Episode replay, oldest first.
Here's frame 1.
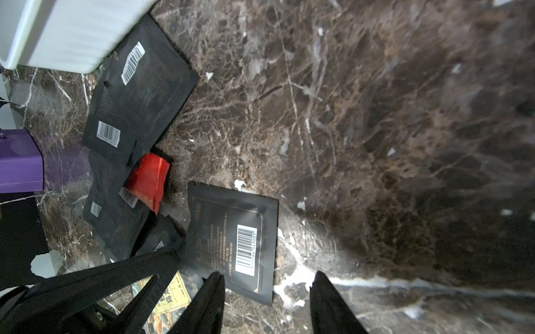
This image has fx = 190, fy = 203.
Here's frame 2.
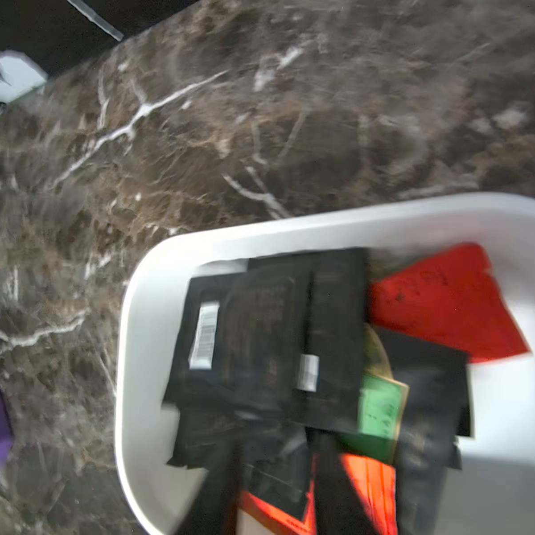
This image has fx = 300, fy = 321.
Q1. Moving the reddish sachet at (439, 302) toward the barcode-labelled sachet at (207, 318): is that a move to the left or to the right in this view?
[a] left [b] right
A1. [a] left

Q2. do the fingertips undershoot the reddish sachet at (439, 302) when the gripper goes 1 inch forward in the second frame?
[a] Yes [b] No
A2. [a] Yes

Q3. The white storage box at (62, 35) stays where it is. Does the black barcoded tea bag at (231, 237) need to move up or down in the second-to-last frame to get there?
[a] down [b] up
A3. [b] up

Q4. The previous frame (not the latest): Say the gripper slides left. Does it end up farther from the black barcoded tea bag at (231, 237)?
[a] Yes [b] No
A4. [b] No

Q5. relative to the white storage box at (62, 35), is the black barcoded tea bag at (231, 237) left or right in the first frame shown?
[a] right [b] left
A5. [a] right

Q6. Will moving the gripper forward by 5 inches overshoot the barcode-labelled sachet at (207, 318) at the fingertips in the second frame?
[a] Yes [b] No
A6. [a] Yes

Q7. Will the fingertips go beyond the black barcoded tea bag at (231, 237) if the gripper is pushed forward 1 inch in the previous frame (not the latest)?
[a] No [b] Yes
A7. [a] No

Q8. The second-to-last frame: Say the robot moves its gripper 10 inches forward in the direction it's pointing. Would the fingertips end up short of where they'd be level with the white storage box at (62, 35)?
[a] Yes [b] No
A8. [b] No

